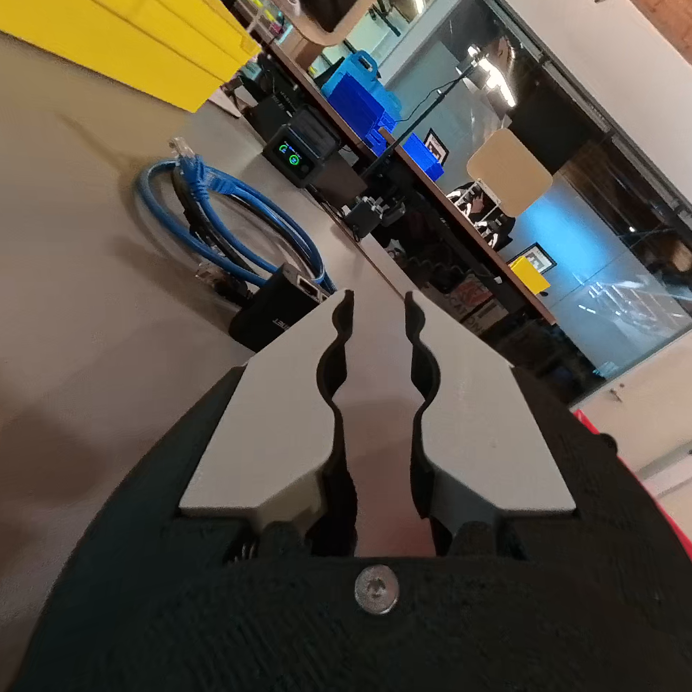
<question>For this image, determine the depth of the surface at (x=422, y=266). Measure in feet. Leave out the unit.</question>
<answer>5.9</answer>
<question>Distance of the surface at (x=483, y=485) from the lens? Measure in feet. Leave out the unit.</question>
<answer>0.2</answer>
<question>Estimate, in the real 3D scene, the distance from the surface at (x=377, y=32) to the surface at (x=438, y=28). Measure in feet. Leave out the unit.</question>
<answer>2.1</answer>
<question>How do the surface at (x=268, y=620) and the surface at (x=377, y=32) compare, which is closer to the camera?</question>
<answer>surface at (x=268, y=620)</answer>
<question>The surface at (x=438, y=28) and the surface at (x=469, y=163): which of them is farther from the lens?</question>
<answer>surface at (x=438, y=28)</answer>
<question>What's the distance to the surface at (x=181, y=238) from the camera position? Measure in feet. Leave out the unit.</question>
<answer>0.7</answer>
